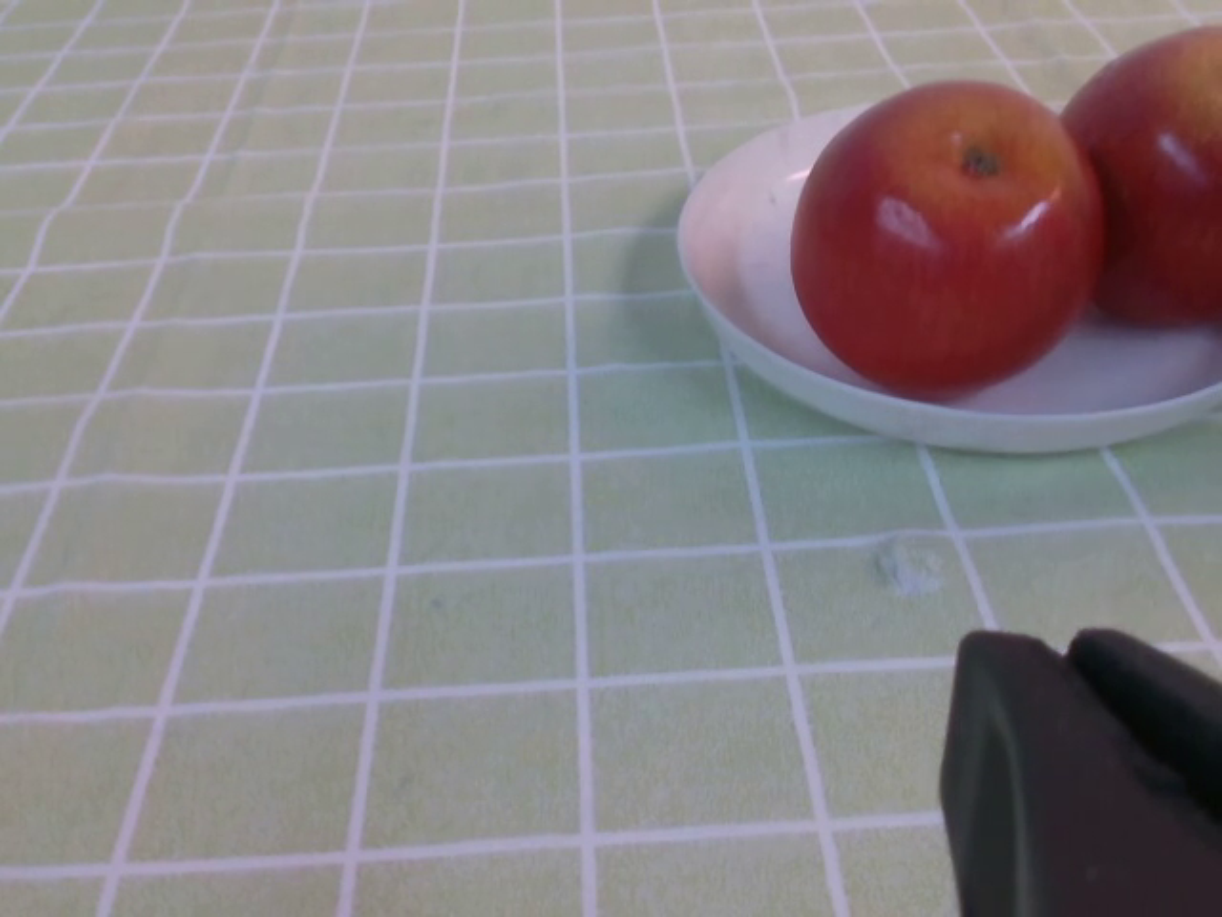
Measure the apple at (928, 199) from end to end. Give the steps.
True size ≈ 7.8 cm
Edges: (884, 99), (1006, 375)
Size in pixels = √((1006 − 884)² + (375 − 99)²) = 302 px
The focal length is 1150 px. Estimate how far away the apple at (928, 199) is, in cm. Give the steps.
Depth = focal length × true size ÷ size in pixels = 1150 × 7.8 ÷ 302 = 29.7 cm
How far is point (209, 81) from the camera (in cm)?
53.0
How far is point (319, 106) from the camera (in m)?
0.505
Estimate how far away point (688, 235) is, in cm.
37.7
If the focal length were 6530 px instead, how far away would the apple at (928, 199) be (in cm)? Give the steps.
Depth = focal length × true size ÷ size in pixels = 6530 × 7.8 ÷ 302 = 168.7 cm
